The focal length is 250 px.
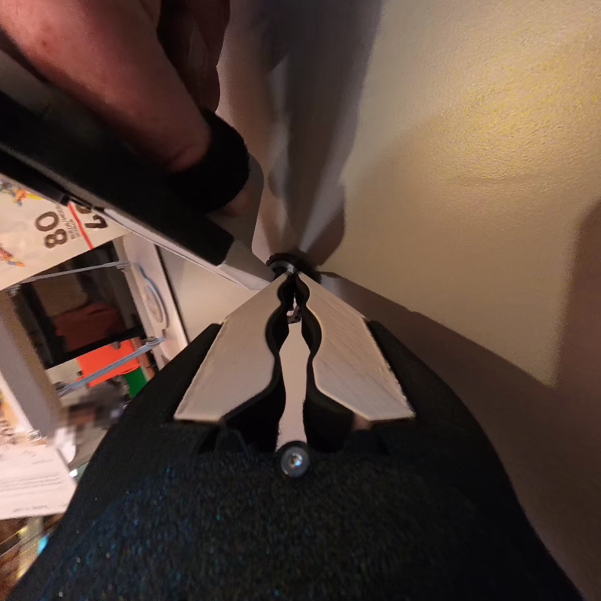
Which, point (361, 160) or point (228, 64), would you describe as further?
point (228, 64)

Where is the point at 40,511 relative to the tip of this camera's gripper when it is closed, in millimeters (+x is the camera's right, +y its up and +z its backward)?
(-358, -305, -196)

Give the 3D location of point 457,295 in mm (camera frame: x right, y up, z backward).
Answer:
(64, 2, -102)

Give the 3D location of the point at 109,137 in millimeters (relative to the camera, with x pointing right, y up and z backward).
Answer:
(-49, 42, -64)

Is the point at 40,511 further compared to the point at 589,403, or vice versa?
the point at 40,511

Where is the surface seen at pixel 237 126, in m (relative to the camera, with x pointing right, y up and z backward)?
(-0.040, 0.110, -0.159)

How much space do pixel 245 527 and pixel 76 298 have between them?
1.458 metres

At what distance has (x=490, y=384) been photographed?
104mm

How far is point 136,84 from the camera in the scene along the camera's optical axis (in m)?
0.064

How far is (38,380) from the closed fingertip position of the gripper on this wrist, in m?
0.344

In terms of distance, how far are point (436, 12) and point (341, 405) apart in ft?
0.409

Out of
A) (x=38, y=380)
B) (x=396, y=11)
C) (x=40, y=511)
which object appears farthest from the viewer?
(x=40, y=511)

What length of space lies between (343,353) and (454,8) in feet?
0.368

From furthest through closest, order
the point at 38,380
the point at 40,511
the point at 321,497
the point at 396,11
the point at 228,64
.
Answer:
the point at 40,511, the point at 38,380, the point at 228,64, the point at 396,11, the point at 321,497

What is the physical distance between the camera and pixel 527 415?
0.322ft

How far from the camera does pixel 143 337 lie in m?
1.754

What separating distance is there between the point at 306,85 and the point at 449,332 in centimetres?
13.0

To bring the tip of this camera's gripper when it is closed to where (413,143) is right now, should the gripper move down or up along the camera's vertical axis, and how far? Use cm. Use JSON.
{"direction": "up", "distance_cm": 4.5}

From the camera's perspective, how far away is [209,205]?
9.8 centimetres

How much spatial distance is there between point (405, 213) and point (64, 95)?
0.367ft

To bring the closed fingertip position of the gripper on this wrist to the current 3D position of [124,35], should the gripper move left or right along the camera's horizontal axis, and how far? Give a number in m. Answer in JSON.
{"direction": "left", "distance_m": 0.041}

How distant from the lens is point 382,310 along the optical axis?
0.128 meters

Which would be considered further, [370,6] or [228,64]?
[228,64]

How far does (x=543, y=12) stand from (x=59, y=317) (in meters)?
1.429

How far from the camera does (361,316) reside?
9.8 centimetres

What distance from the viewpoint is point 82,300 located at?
112.6 cm

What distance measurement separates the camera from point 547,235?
0.260 ft
